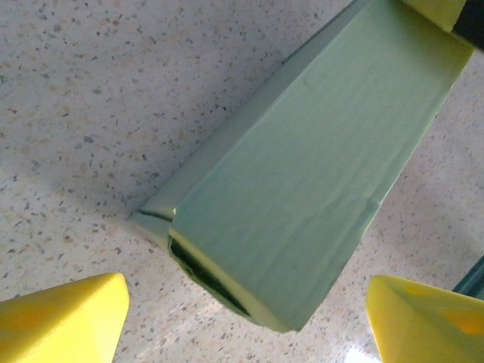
Question: What's the along-axis gap between the gripper tips and the paper box at (318, 167)?
Answer: 1.0 centimetres.

Question: which way to nudge the arm for the paper box at (318, 167), left or right
Answer: Right.

Question: in gripper-cam coordinates, is the paper box at (318, 167) an up move or a down move?
Answer: Up.

